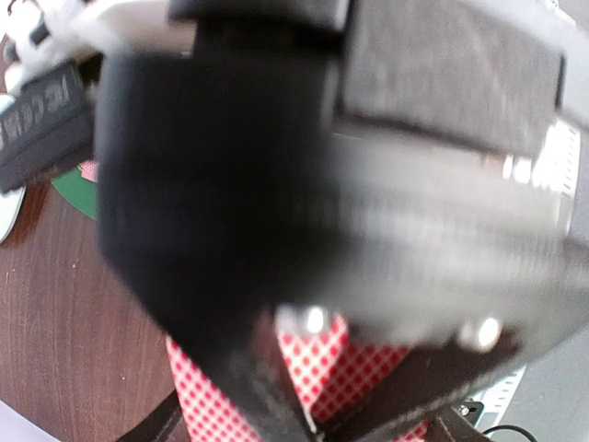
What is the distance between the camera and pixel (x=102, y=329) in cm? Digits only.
27.1
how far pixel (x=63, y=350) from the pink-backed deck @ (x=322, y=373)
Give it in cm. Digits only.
36.1
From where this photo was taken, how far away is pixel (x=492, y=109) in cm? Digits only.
2.9
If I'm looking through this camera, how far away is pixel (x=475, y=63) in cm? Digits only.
2.7
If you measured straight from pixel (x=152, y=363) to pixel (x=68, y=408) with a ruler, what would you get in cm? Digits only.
16.9
